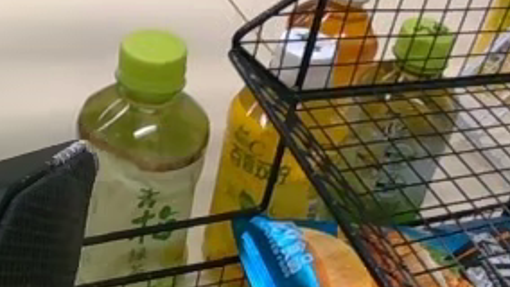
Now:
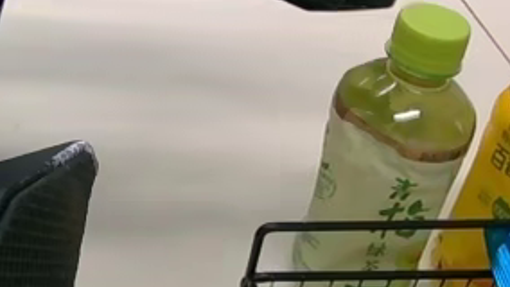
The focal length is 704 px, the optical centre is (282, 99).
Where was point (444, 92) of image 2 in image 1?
[176, 105]
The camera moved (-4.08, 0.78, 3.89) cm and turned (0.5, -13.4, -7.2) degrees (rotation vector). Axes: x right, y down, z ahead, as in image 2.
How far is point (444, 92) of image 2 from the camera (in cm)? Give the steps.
Match in image 1: (176, 105)
Lens distortion: small
With the camera's turn undone = (176, 105) rotated by (-0.5, 13.4, 7.2) degrees = (341, 108)
Disparity in x = 341 - 444 = -103 px
Pixels from centre = 341 - 282 = 59 px
Depth = (focal length × move right - pixels from centre × move ahead) / disparity = (704 × (-4.08) - 59 × 3.89) / (-103) = (-2872.32 - 229.51) / (-103) = -3101.83 / (-103) = 30.1 cm
